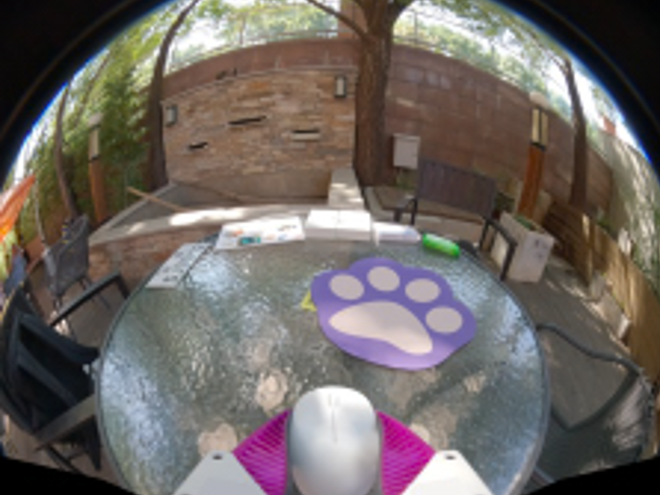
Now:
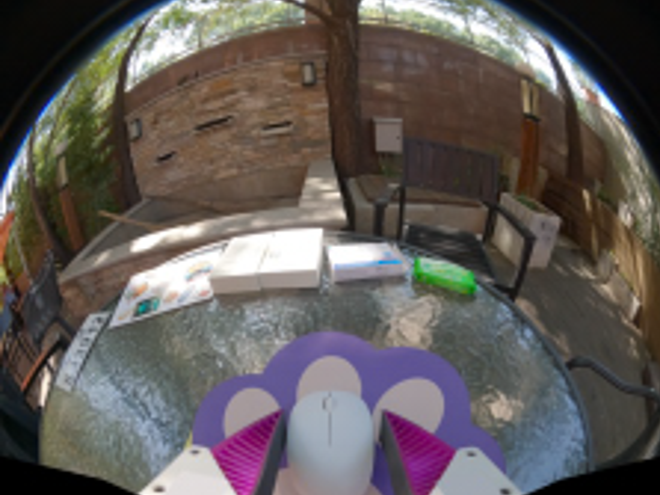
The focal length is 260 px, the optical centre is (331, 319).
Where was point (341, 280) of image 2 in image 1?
[382, 239]
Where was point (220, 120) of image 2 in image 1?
[254, 118]
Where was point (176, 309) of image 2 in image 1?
[277, 243]
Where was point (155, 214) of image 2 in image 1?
[181, 199]
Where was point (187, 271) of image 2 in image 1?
[277, 225]
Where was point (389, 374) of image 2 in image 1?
[411, 276]
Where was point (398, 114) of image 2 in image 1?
[417, 132]
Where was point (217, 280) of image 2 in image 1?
[309, 228]
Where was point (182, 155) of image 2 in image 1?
[213, 147]
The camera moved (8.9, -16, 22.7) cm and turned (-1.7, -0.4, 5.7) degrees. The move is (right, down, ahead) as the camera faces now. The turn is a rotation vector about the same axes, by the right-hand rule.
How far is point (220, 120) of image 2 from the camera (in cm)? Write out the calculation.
In image 1: (254, 118)
Lens distortion: too large to triangulate
Depth ≈ 201.2 cm
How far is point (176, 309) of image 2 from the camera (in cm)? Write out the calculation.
In image 1: (277, 243)
Lens distortion: too large to triangulate
Depth ≈ 32.5 cm
